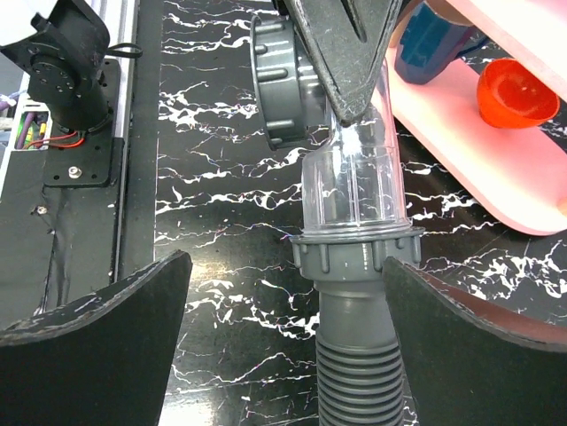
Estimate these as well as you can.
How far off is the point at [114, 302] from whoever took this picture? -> 9.7 centimeters
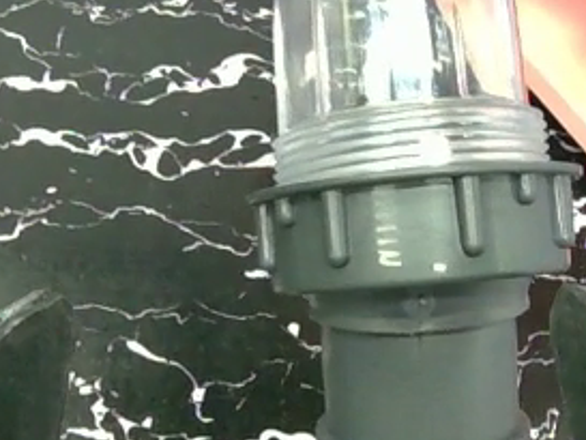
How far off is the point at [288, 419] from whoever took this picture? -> 38.1 centimeters
